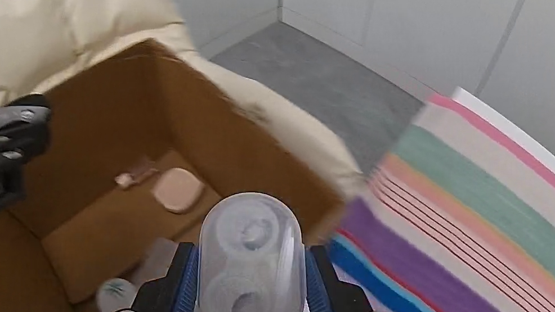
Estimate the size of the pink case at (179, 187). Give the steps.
Physical size: about 6.4 cm
Edges: (163, 207), (191, 173)
Apparent size = sqrt((191 - 163)^2 + (207 - 173)^2) = 44 px
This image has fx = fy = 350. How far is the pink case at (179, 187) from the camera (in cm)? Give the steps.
Distance = focal length * physical size / apparent size = 350 * 6.4 / 44 = 50.9 cm
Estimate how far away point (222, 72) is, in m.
0.504
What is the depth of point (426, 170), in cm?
47.0
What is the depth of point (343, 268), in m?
0.389
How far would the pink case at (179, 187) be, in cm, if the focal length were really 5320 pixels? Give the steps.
Distance = focal length * physical size / apparent size = 5320 * 6.4 / 44 = 773.8 cm
